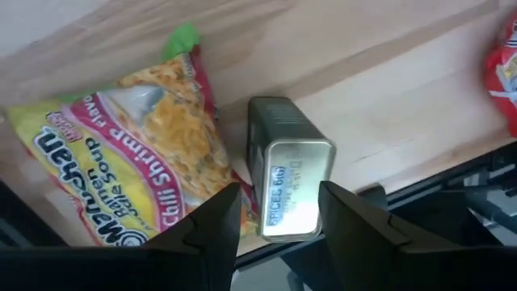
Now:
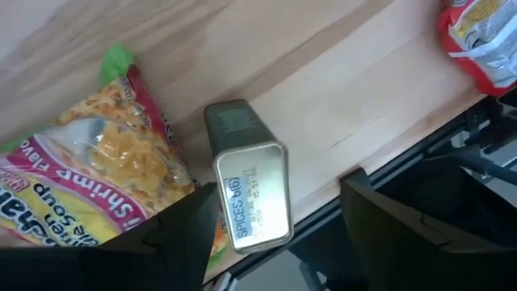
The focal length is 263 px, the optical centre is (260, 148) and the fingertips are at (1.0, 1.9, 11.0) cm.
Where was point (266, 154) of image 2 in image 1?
[315, 150]
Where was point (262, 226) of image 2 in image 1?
[293, 219]
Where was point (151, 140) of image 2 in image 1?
[202, 118]
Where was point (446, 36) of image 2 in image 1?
[492, 74]
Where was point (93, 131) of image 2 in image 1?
[152, 99]
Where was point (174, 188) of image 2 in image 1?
[213, 168]
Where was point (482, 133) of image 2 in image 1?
[506, 176]
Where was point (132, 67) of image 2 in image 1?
[196, 47]
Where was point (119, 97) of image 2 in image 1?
[181, 72]
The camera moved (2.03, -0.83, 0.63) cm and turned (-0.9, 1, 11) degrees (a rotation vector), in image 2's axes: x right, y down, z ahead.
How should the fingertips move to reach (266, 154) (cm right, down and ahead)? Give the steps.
Same point in image 1: (315, 150)
Lens distortion: small
Without the rotation = (315, 150) rotated by (0.9, -1, -11) degrees = (309, 136)
Shift in x = 309 - 266 = 43 px
Pixels from centre = 309 - 260 = 49 px
Depth = (focal length * move right - pixels from centre * move ahead) / shift = (263 * 2.03 - 49 * 0.63) / 43 = (533.89 - 30.87) / 43 = 503.02 / 43 = 11.7 cm
Right of the camera = (x - centre x) * depth / focal length = (266 - 260) * 11.7 / 263 = 0.3 cm
Down from the camera = (y - centre y) * depth / focal length = (154 - 148) * 11.7 / 263 = 0.3 cm
From the fingertips = (right, down, depth) - fingertips = (0.3, 0.3, 11.7) - (1.0, 1.9, 11.0) = (-0.7, -1.6, 0.7) cm
Between the fingers? maybe
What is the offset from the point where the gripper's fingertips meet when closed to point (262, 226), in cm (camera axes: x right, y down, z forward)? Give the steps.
Same point in image 1: (293, 219)
Lens distortion: small
Without the rotation = (293, 219) rotated by (0.9, -1, -11) degrees = (301, 207)
Shift in x = 301 - 262 = 39 px
Pixels from centre = 301 - 260 = 41 px
Depth = (focal length * move right - pixels from centre * move ahead) / shift = (263 * 2.03 - 41 * 0.63) / 39 = (533.89 - 25.83) / 39 = 508.06 / 39 = 13.0 cm
Right of the camera = (x - centre x) * depth / focal length = (262 - 260) * 13.0 / 263 = 0.1 cm
Down from the camera = (y - centre y) * depth / focal length = (226 - 148) * 13.0 / 263 = 3.9 cm
From the fingertips = (right, down, depth) - fingertips = (0.1, 3.9, 13.0) - (1.0, 1.9, 11.0) = (-0.9, 2.0, 2.0) cm
Between the fingers? no
